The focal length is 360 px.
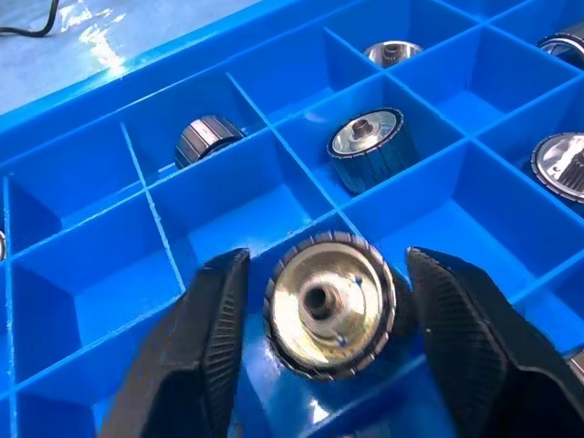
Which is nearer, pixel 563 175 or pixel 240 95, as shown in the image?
pixel 563 175

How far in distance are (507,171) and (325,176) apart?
72 mm

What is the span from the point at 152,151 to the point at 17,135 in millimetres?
52

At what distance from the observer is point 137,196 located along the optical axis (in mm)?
133

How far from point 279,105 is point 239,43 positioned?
3.6cm

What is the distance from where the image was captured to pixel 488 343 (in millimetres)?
62

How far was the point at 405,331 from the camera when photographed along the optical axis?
0.304 feet

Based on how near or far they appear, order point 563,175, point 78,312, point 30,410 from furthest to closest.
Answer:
1. point 78,312
2. point 563,175
3. point 30,410

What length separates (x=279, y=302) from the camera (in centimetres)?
10.1

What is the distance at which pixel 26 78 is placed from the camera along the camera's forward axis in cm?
29.2

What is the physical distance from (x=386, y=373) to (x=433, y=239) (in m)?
0.06

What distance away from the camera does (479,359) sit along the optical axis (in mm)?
65

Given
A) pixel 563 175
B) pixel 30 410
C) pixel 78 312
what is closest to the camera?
pixel 30 410

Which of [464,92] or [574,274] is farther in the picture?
[464,92]

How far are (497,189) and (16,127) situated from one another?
0.590 feet

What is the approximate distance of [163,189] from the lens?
136 mm

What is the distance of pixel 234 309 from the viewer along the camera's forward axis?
8.1cm

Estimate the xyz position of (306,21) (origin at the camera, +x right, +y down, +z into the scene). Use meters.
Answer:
(0.010, -0.093, 0.169)

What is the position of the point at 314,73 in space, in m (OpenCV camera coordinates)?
(0.015, -0.073, 0.183)

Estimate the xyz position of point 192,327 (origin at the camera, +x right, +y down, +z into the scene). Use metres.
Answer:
(-0.017, 0.021, 0.067)

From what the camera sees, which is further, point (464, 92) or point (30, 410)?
point (464, 92)

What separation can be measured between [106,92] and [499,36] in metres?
0.17

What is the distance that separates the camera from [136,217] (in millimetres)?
138
